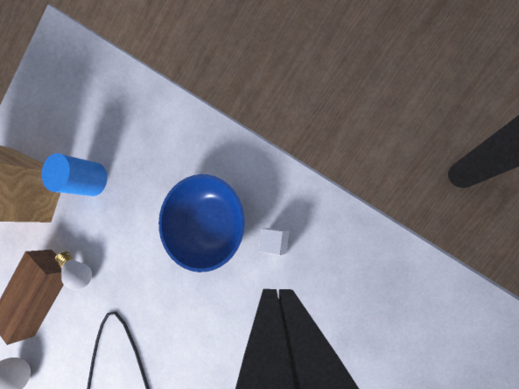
- Please tell me the depth of the bulb as seen from the camera.
- Around 30.9 centimeters
- From the wrist camera view, how far is the bowl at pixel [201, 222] from the fingertips?
- Around 15.7 centimeters
- From the fingertips, how far forward (along the gripper axis) is the block at pixel [28, 296]?
- Around 17.0 centimeters
- how far is the cylinder away from the gripper tips
- Around 24.6 centimeters
- Say whether pixel [139, 171] is less than 14 centimeters from the pincer tips. Return a boolean.
- False
- I need to center on the ball. Shift left or right?
- Left
- Which is more near to the fingers, the block at pixel [10, 187] or the block at pixel [273, 241]?
- The block at pixel [273, 241]
- What planar nudge makes the fingers point straight at pixel [245, 201]?
- Left by 2.0 centimeters and up by 3.0 centimeters
